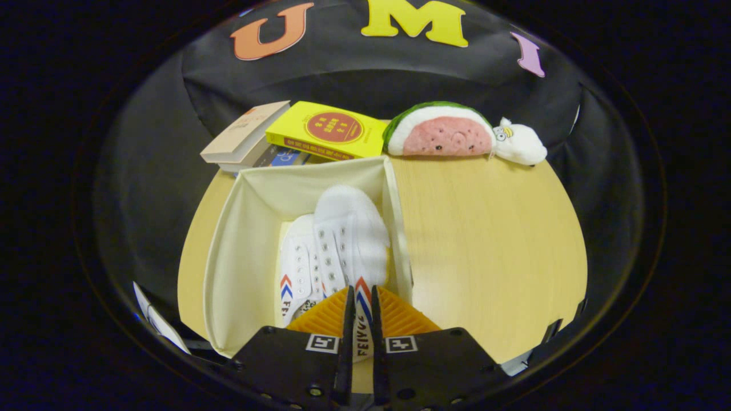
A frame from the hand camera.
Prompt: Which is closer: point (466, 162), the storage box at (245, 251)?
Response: The storage box at (245, 251) is closest.

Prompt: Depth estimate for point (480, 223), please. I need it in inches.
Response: 12.5 inches or so.

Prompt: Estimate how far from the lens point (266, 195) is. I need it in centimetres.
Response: The camera is 22.1 centimetres from point (266, 195).

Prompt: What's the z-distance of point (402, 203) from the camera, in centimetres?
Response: I'd estimate 34.8 centimetres.

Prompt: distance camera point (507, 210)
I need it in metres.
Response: Point (507, 210) sits about 0.332 metres away.

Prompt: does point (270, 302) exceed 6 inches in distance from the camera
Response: yes

